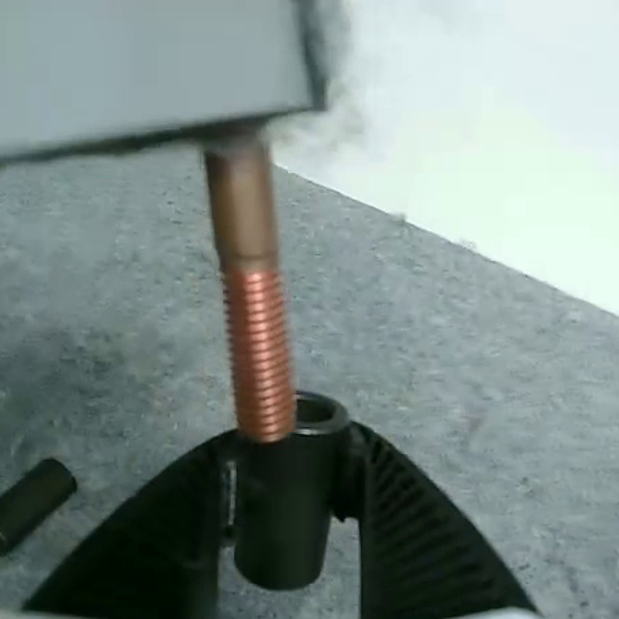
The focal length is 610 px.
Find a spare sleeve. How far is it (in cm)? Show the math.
Pixel: (23, 504)
Edge pixels: (8, 489), (40, 524)
Apparent size = √((40 - 8)² + (524 - 489)²) = 47 px
Actual size ≈ 1.7 cm
Distance from the camera = focal length · actual size / apparent size = 610 · 1.7 / 47 = 22.1 cm
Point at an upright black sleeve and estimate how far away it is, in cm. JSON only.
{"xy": [284, 519], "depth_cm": 11.8}
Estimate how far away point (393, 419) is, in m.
0.31
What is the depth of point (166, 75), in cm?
7.4
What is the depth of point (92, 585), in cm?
8.0
